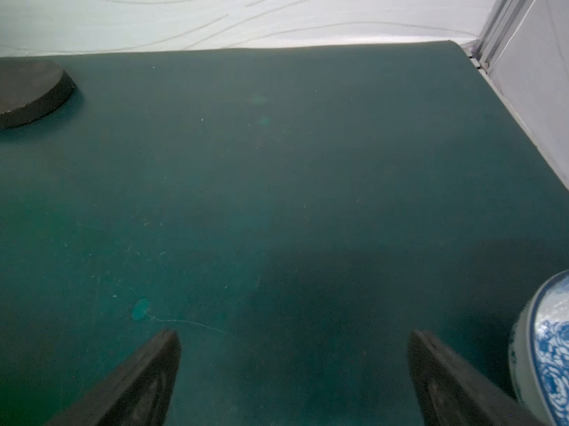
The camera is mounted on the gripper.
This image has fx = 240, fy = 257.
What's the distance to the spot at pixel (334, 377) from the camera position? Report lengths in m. Close to 0.162m.
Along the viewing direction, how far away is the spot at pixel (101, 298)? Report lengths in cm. Close to 19.7cm.
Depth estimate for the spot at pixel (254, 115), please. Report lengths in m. That's 0.306m.
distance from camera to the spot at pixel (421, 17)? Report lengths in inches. About 14.4in from the camera.
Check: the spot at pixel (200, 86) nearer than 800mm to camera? Yes.
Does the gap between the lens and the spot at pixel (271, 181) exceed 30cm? No.
